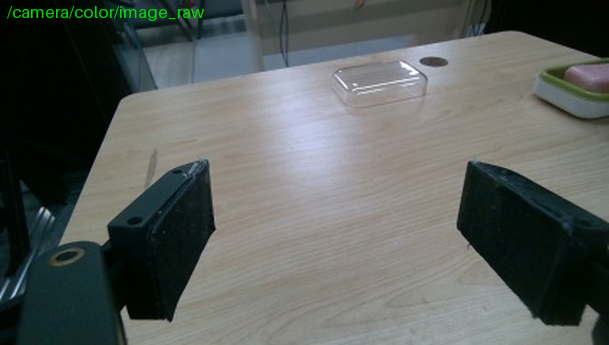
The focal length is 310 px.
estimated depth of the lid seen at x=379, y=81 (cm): 48
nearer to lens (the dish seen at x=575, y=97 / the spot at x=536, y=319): spot at x=536, y=319
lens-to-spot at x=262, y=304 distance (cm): 24
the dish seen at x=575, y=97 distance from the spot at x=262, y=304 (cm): 43
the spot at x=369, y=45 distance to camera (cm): 157
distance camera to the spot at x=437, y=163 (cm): 35
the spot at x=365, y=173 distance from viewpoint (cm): 35
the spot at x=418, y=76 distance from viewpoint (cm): 48
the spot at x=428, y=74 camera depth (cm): 54
